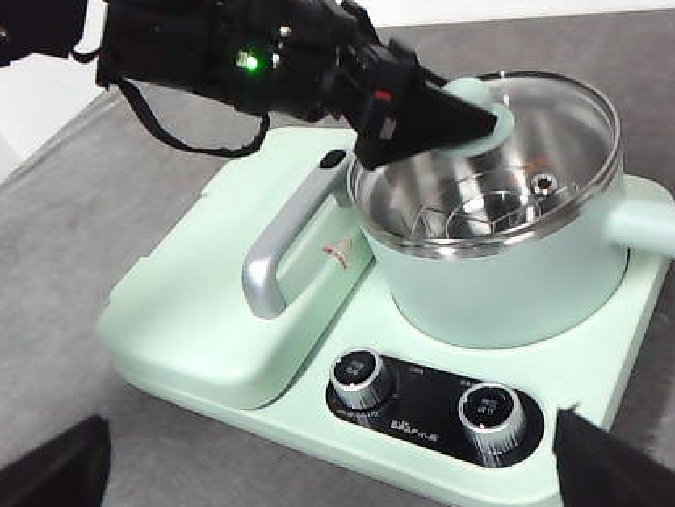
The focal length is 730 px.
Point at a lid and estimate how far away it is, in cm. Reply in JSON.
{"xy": [427, 217], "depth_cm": 45.2}
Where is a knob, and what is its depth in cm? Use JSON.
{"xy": [491, 417], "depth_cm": 38.4}
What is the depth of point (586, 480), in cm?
10.6
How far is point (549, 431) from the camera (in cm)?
38.7
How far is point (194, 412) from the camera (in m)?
0.53
